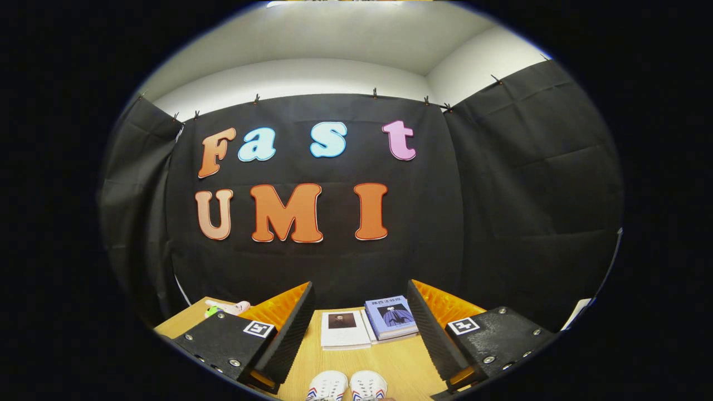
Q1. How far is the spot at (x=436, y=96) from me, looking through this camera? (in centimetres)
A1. ~132.2 cm.

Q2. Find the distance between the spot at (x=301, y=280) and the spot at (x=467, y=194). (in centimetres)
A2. ~102.2 cm.

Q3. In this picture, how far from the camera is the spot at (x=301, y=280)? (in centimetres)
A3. ~78.2 cm.

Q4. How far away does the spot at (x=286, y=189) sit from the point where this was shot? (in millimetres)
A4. ~817 mm.

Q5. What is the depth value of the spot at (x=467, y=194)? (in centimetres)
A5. ~90.9 cm.

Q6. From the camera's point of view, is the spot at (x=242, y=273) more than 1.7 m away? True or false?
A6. False.

